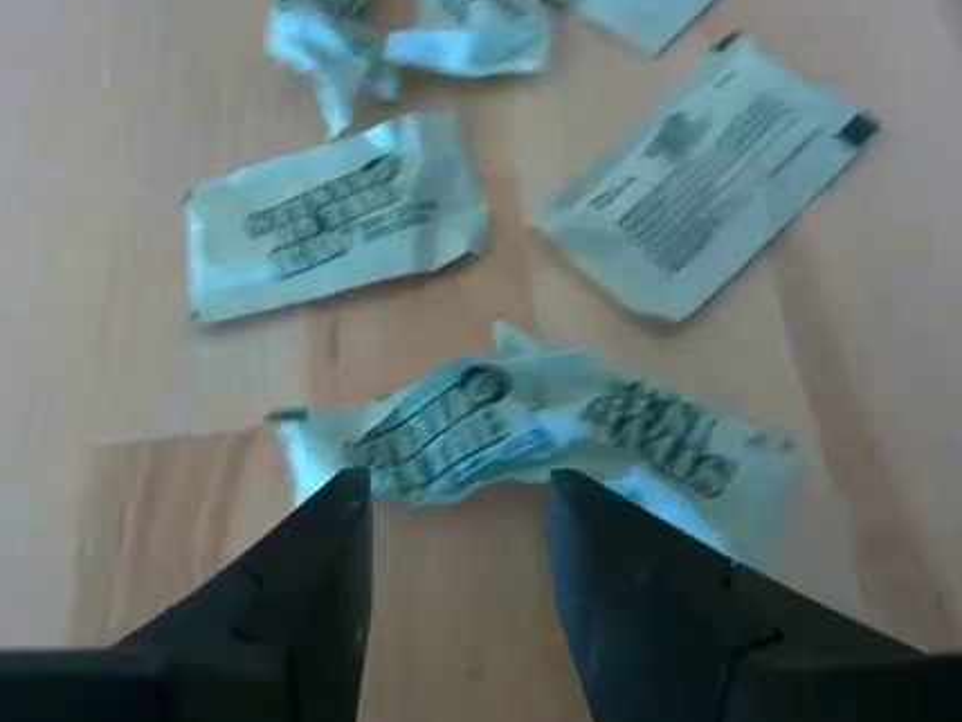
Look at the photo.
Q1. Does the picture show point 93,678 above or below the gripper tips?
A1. below

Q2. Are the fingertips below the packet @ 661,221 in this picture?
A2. yes

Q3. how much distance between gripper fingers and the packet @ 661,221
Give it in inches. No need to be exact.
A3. 3 inches

